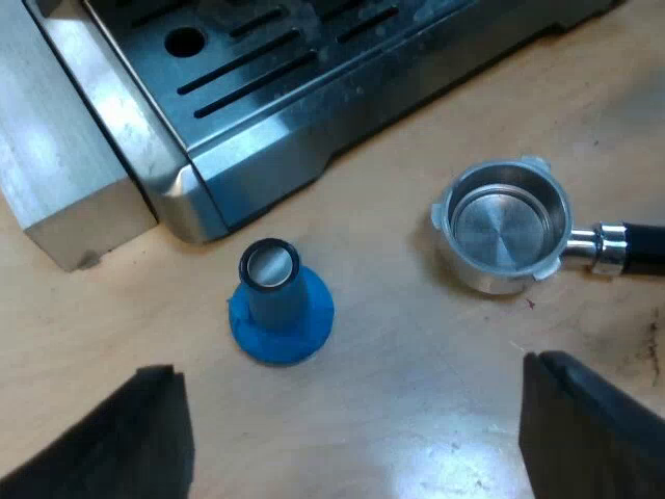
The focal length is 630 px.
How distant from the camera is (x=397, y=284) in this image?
321 millimetres

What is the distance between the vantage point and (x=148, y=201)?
1.022ft

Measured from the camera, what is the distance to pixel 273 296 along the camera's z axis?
0.819 ft

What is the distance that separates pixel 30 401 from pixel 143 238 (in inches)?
3.72

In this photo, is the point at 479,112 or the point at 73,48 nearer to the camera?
the point at 73,48

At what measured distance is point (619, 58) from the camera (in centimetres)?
37.6

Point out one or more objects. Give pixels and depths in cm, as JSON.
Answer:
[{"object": "blue tamper", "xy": [278, 304], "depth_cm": 25.8}, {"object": "metal holder", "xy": [504, 224], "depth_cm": 31.0}]

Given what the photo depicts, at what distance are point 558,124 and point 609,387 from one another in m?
0.288

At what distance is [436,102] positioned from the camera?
363mm

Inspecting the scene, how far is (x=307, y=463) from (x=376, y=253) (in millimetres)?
110

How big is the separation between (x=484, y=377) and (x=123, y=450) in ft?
0.783

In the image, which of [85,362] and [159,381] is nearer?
[159,381]

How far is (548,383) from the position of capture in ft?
0.348

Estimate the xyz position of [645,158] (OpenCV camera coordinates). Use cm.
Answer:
(16.8, -5.9, 35.0)

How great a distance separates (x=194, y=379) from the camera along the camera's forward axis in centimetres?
30.2

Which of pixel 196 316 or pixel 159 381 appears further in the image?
pixel 196 316

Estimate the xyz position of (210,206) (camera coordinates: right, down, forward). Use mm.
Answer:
(-61, -28, 295)

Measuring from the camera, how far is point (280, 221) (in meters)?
0.334
